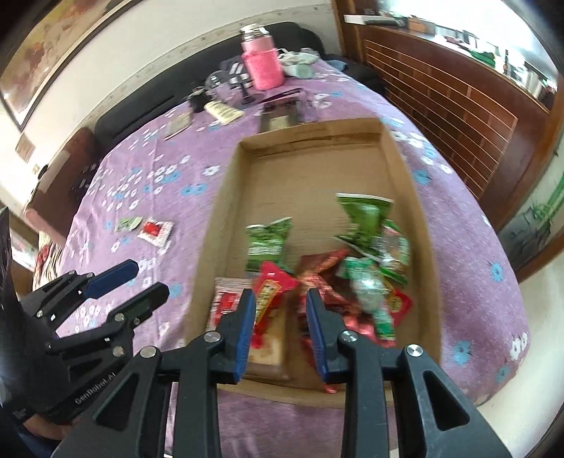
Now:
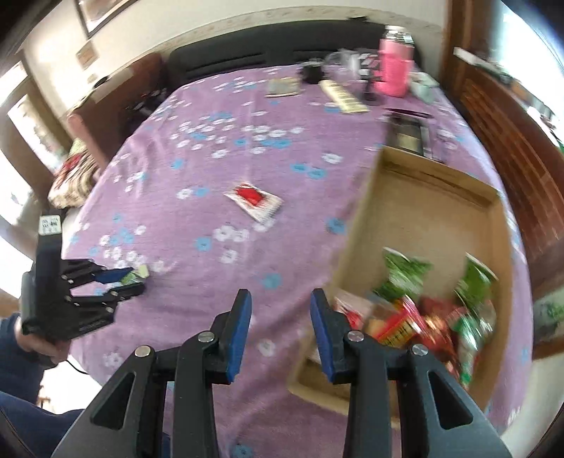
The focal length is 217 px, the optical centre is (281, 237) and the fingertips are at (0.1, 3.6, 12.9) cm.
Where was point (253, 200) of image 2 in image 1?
[155, 232]
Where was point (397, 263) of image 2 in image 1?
[256, 235]
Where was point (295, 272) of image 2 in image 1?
[188, 277]
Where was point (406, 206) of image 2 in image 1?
[279, 180]
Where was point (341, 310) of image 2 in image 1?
[219, 295]
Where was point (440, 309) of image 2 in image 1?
[314, 261]
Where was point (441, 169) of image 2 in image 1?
[301, 130]
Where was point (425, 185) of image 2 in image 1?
[299, 153]
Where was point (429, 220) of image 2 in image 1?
[305, 182]
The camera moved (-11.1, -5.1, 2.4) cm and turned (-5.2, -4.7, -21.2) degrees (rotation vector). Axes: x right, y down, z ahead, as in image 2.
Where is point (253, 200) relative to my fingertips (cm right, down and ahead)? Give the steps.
Match in image 1: (155, 232)
Lens distortion: too large to triangulate
Depth by eye ~ 27.2 cm
Right of the camera ~ -3.5 cm
Down from the camera ~ -4.8 cm
Offset = (right, down, depth) - fingertips = (-3.5, -4.8, 27.2) - (0.1, 3.6, 12.9) = (-3.6, -8.4, 14.3) cm
Would closing now pinch that exact spot? no
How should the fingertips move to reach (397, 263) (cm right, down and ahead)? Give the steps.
Match in image 1: (256, 235)
Lens distortion: too large to triangulate
Depth by eye ~ 18.4 cm
Right of the camera ~ 11.0 cm
Down from the camera ~ 2.5 cm
Offset = (right, down, depth) - fingertips = (11.0, 2.5, 18.4) - (0.1, 3.6, 12.9) = (10.9, -1.1, 5.5) cm
Would closing now pinch that exact spot? no
